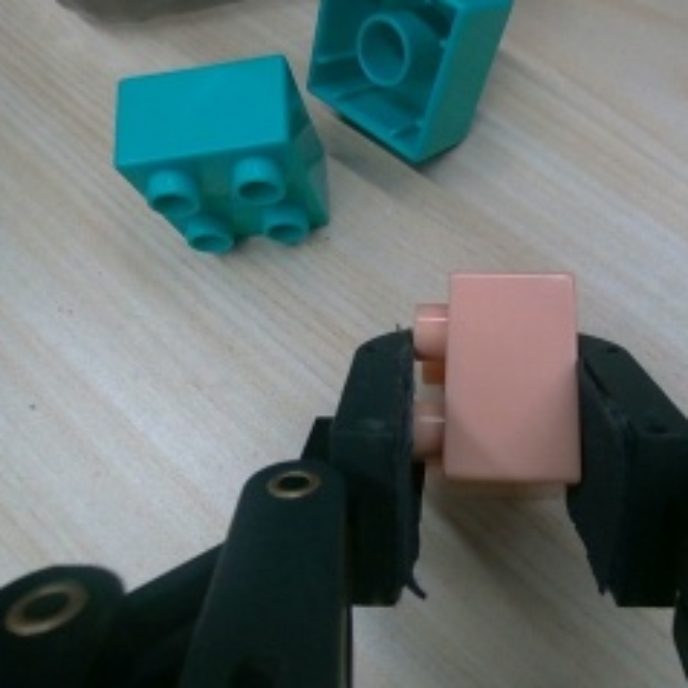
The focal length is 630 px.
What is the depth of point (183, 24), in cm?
15.8
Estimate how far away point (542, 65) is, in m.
0.147
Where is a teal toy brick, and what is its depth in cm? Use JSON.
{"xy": [218, 145], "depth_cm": 10.9}
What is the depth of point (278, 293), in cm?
13.5
